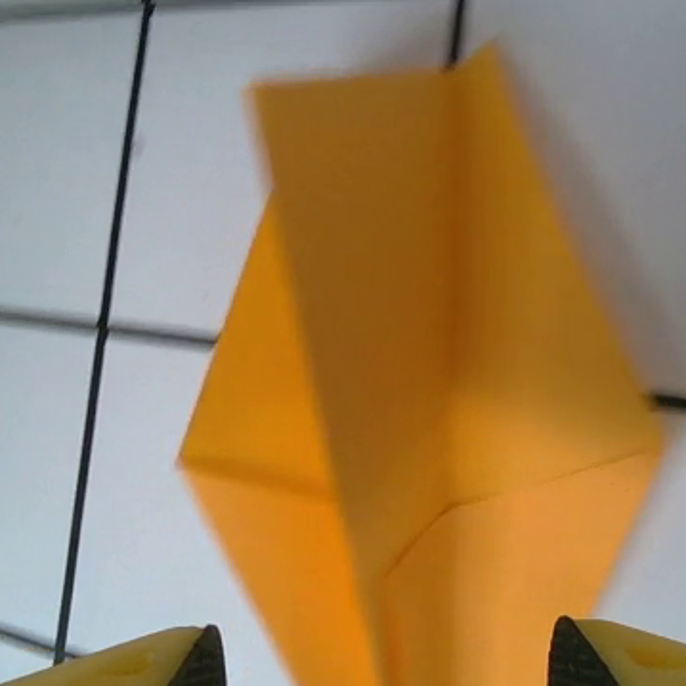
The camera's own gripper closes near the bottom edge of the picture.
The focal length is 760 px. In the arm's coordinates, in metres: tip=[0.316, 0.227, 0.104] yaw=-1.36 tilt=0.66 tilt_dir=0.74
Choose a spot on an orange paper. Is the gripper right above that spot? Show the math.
Orange paper: at (419, 453)
Spot straight below the gripper: (524, 564)
Gap right in the picture: about -0.020 m
Gap up in the picture: about 0.027 m
Picture right, in the arm's axes = (cos(yaw), sin(yaw)) = (cos(-1.36), sin(-1.36)) = (0.209, -0.978)
Picture up, in the arm's axes = (-sin(yaw), cos(yaw)) = (0.978, 0.209)
Move = gap right * picture right + gap up * picture up = -0.020 * (0.209, -0.978) + 0.027 * (0.978, 0.209) = (0.022, 0.025) m
Target = tip + move = (0.316, 0.227) + (0.022, 0.025) = (0.338, 0.252) m
Distance to move = sqrt(0.022^2 + 0.025^2) = 0.033 m
Lined up (within 0.02 m)? 0.033 >= 0.02, so no
